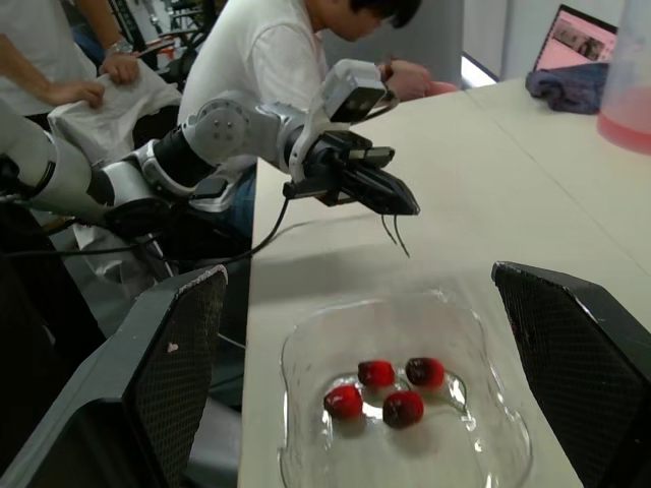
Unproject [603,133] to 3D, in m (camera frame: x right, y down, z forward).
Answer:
(0.397, -0.157, 0.560)

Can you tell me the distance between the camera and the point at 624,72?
0.506 meters

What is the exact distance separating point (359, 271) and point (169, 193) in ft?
0.738

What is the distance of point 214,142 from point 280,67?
0.414 meters

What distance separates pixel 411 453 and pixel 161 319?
0.965 ft

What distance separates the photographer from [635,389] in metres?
0.060

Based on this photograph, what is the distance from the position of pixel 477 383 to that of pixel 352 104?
257mm

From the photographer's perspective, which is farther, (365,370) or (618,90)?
(618,90)

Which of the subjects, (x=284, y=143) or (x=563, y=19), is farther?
(x=563, y=19)

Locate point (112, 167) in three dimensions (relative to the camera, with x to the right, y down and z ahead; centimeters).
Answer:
(-21.6, -7.9, 40.6)

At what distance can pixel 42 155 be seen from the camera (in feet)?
1.060

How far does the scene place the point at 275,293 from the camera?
0.454 m

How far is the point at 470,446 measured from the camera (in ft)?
0.976

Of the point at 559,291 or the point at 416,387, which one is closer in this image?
the point at 559,291

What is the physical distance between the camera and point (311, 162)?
1.190 feet

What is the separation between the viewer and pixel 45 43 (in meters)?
1.076

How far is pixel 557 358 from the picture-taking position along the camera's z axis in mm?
77

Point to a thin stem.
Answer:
(399, 237)
